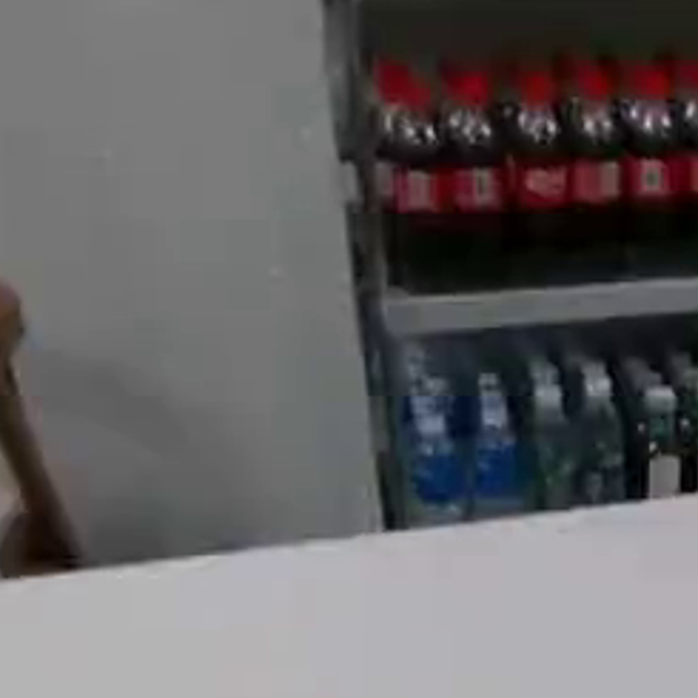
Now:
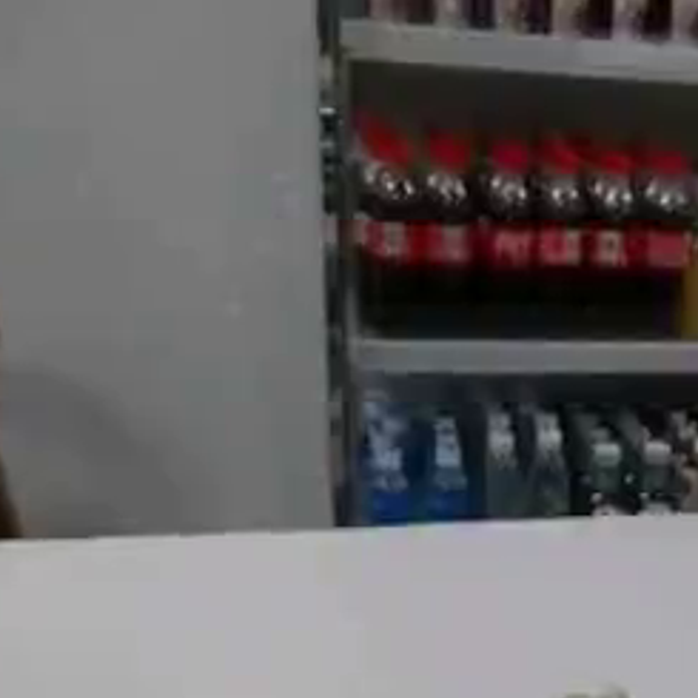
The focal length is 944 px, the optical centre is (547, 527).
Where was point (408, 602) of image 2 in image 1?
[458, 624]
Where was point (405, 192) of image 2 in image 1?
[427, 137]
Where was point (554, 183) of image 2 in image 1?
[585, 113]
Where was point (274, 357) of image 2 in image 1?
[309, 321]
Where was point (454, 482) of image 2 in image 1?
[502, 443]
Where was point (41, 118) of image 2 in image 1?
[48, 92]
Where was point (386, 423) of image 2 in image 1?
[428, 383]
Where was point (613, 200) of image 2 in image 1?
[651, 126]
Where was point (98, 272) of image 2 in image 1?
[123, 248]
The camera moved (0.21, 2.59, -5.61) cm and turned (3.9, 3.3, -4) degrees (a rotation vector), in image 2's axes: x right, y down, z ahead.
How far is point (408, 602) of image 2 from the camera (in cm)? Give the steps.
Match in image 1: (458, 624)
Lens distortion: small
Without the rotation = (458, 624) rotated by (-3.9, -3.3, 4) degrees = (393, 682)
Parallax in y = 682 − 602 = 80 px
Pixels from centre = 682 − 527 = 155 px
Depth = (focal length × move down − pixels from centre × move ahead) / parallax = (944 × 2.59 − 155 × (-5.61)) / 80 = (2444.96 − (-869.55)) / 80 = 3314.51 / 80 = 41.4 cm
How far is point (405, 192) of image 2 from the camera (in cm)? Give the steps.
Match in image 1: (427, 137)
Lens distortion: small
Without the rotation = (427, 137) rotated by (-3.9, -3.3, 4) degrees = (400, 198)
Parallax in y = 198 − 192 = 6 px, too small to triangulate
Depth by eye ≈ 112.9 cm
